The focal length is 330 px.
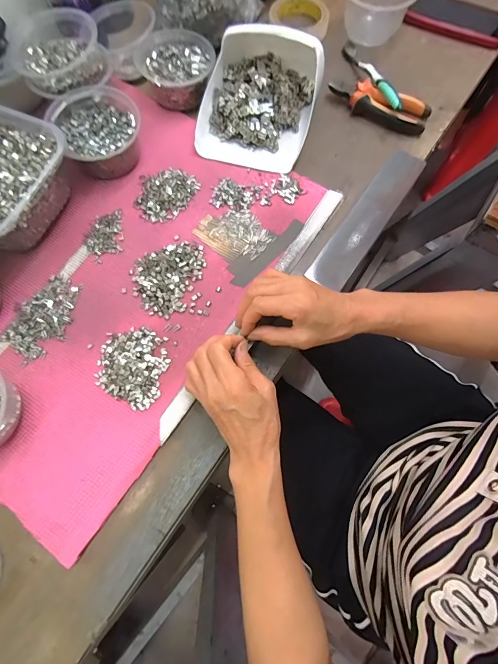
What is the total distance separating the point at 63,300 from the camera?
1.334ft

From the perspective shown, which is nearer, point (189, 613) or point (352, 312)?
point (352, 312)

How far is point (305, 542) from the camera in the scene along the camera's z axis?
1.617 feet

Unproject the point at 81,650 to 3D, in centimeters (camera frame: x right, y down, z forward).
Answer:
(-15.6, 29.8, 30.9)

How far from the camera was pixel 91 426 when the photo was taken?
1.188 feet

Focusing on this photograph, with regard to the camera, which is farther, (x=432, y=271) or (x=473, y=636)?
(x=432, y=271)

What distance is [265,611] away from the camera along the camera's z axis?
27.8 centimetres

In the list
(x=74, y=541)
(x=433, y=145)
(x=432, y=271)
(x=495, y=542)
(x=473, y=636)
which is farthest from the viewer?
(x=432, y=271)

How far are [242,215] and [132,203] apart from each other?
149 millimetres

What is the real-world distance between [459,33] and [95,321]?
0.728 meters

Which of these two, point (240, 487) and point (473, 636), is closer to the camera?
point (473, 636)

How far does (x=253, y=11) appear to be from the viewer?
547 mm

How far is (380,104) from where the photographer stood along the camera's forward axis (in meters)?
0.483

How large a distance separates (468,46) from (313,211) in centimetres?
42.7

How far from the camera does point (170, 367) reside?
0.382m

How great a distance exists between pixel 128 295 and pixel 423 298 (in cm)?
34.2

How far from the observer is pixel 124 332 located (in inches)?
15.51

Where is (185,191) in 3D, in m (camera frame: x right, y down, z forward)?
(-0.086, -0.191, 0.448)

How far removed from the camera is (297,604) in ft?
0.918

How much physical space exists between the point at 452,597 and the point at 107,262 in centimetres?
45.7

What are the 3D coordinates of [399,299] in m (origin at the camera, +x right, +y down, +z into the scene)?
(0.163, -0.036, 0.359)

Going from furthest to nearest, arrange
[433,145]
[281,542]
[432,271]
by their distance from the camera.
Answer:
[432,271], [433,145], [281,542]

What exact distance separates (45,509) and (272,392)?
0.856ft
